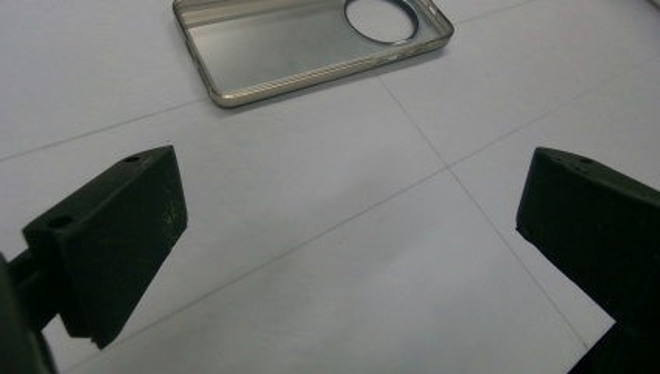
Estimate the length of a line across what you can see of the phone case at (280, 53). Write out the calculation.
Actual span ≈ 14.0 cm
Endpoints: (190, 53), (419, 53)
Apparent span = 419 - 190 = 229 px
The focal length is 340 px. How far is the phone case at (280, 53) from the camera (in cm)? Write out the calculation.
Distance = focal length × actual span / apparent span = 340 × 14.0 / 229 = 20.8 cm
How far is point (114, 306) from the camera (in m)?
0.064
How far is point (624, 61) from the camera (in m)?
0.272
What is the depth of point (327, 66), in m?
0.205
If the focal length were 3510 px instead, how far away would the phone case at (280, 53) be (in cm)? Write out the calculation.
Distance = focal length × actual span / apparent span = 3510 × 14.0 / 229 = 214.6 cm
